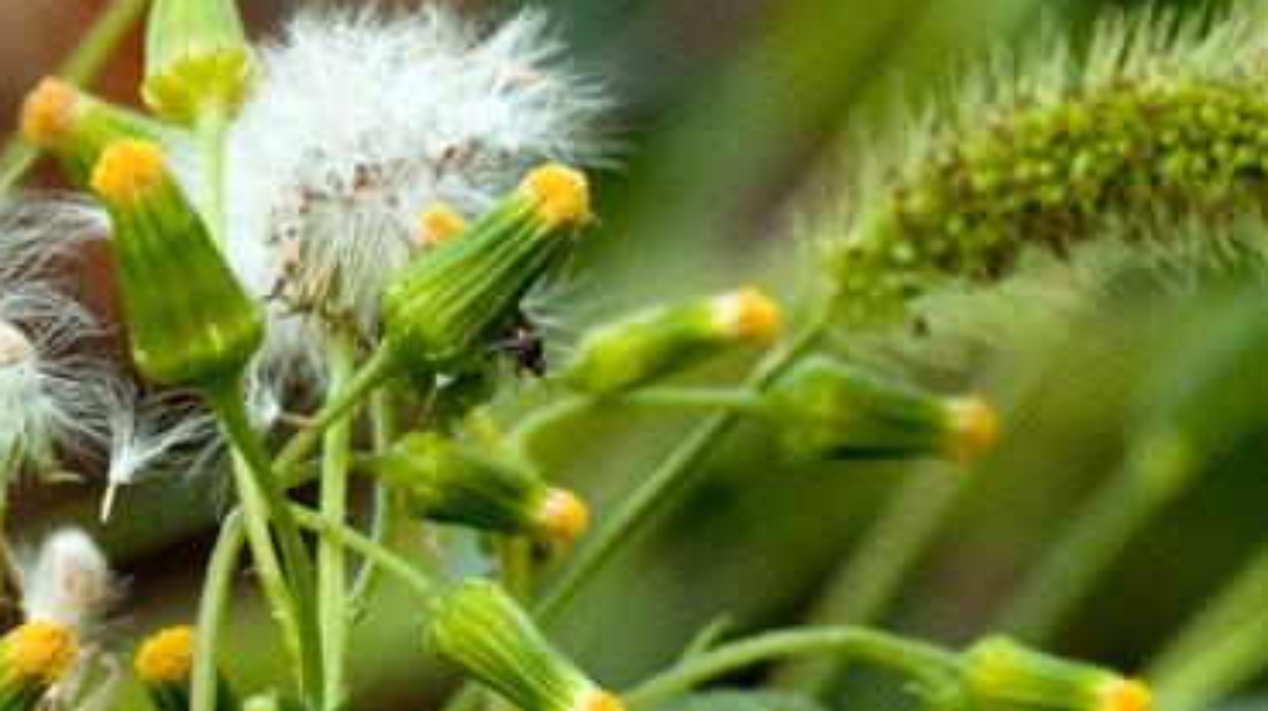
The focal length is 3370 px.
**Taking depth into account, what's the distance between the dandelion-like seed puff at (383, 152) and the green flower bud at (173, 273)? Tell me briefly.**
1.9 centimeters or so.

**What's the distance from my viewpoint to the dandelion-like seed puff at (383, 152)? Tell me briefly.**
About 13.5 centimeters from the camera.

**the depth at the green flower bud at (173, 273)? Tell me briefly.**
Its depth is about 11.7 centimeters.

